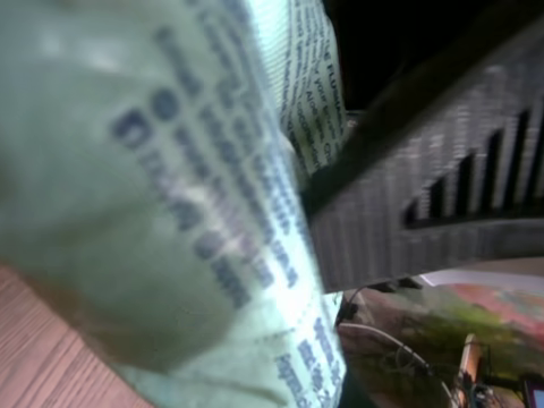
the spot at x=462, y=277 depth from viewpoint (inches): 15.5
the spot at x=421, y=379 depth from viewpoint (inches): 46.0
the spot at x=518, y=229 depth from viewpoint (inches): 2.3
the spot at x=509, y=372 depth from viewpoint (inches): 46.7
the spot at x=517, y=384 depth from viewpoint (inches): 44.7
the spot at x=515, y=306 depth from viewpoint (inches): 42.9
